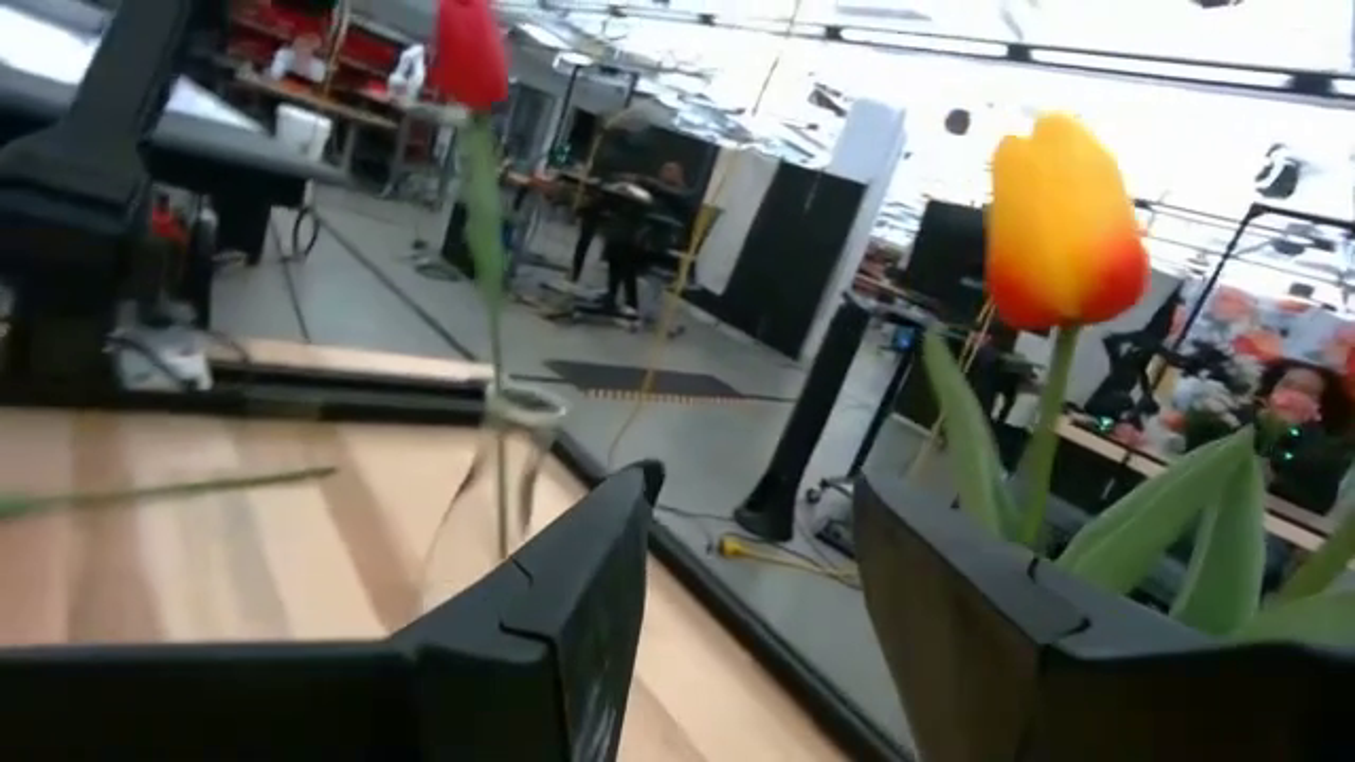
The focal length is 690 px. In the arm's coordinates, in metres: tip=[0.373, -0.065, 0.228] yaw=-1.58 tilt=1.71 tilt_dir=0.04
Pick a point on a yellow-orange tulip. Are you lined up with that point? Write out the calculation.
Yellow-orange tulip: at (1066, 244)
Where the gripper would land if lowered vertically: below the picture
Offset right in the picture: about 0.052 m
Offset up in the picture: about 0.041 m
Picture right, in the arm's axes = (cos(yaw), sin(yaw)) = (cos(-1.58), sin(-1.58)) = (-0.009, -1.000)
Picture up, in the arm's axes = (-sin(yaw), cos(yaw)) = (1.000, -0.009)
Move = offset right * picture right + offset up * picture up = 0.052 * (-0.009, -1.000) + 0.041 * (1.000, -0.009) = (0.041, -0.052) m
Target = tip + move = (0.373, -0.065) + (0.041, -0.052) = (0.414, -0.117) m
Distance to move = sqrt(0.041^2 + (-0.052)^2) = 0.066 m
Lined up (within 0.02 m)? 0.066 >= 0.02, so no
